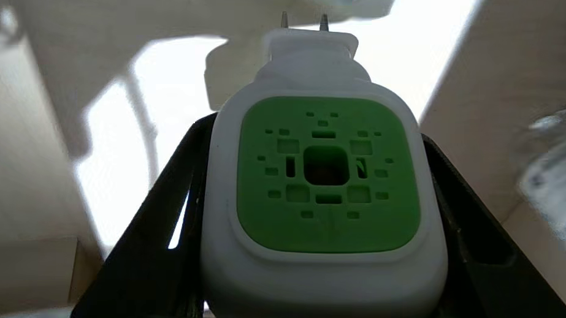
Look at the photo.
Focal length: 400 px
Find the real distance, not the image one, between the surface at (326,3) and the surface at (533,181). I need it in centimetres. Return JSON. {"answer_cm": 18.9}
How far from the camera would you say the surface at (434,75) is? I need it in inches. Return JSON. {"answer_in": 8.5}
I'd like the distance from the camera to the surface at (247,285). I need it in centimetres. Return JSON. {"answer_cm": 7.3}
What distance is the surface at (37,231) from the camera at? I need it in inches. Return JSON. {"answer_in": 57.3}
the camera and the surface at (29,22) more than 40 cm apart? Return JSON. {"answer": false}
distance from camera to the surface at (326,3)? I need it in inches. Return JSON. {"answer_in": 6.9}
